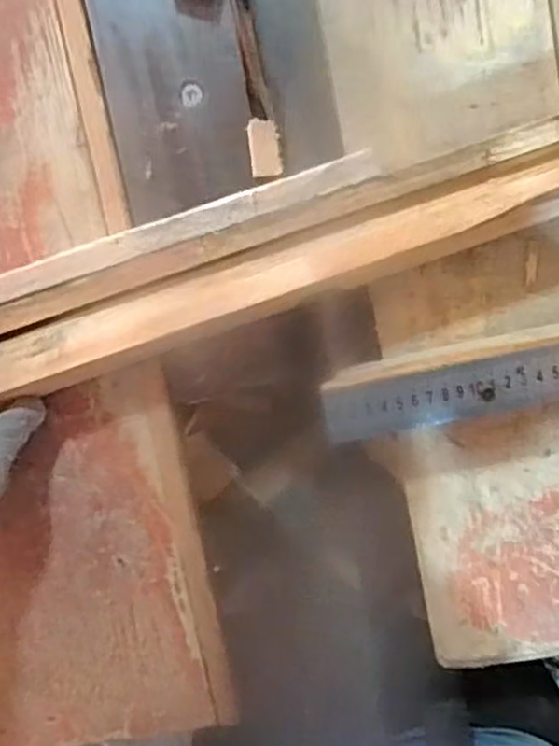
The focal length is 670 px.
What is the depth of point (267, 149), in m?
0.45
